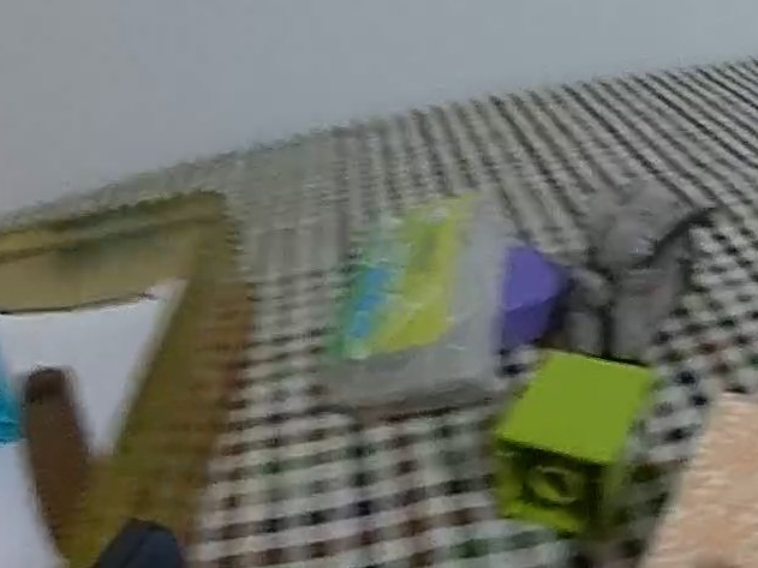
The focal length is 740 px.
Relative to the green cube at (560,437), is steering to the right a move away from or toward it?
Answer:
Toward
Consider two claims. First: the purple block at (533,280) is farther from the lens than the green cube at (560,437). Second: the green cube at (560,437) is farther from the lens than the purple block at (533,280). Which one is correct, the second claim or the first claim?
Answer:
The first claim
